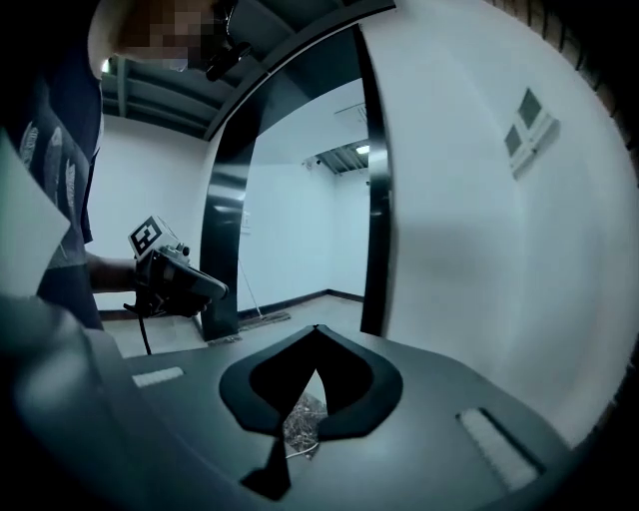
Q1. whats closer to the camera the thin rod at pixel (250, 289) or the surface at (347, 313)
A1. the thin rod at pixel (250, 289)

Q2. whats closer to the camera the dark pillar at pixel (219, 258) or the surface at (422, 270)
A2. the surface at (422, 270)

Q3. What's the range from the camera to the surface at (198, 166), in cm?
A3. 182.6 cm

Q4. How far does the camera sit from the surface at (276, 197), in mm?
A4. 2475 mm

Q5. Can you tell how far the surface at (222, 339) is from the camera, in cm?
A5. 144.7 cm

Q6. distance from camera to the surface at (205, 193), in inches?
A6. 55.2 in

